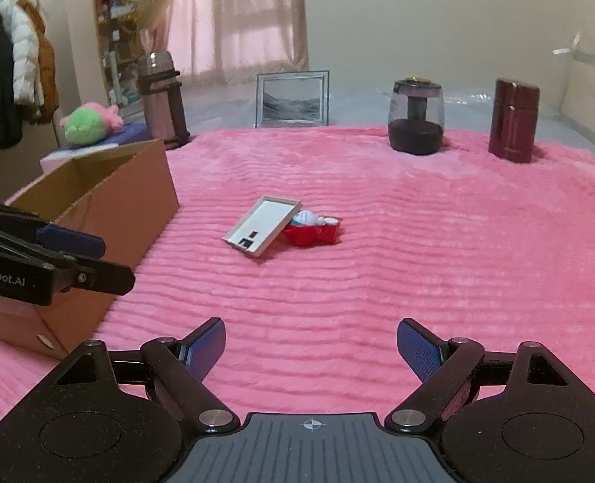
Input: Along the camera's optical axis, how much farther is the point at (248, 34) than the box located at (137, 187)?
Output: About 1.525 meters.
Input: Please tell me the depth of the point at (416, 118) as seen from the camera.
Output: About 0.641 meters.
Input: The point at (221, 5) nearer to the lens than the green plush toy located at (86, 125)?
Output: No.
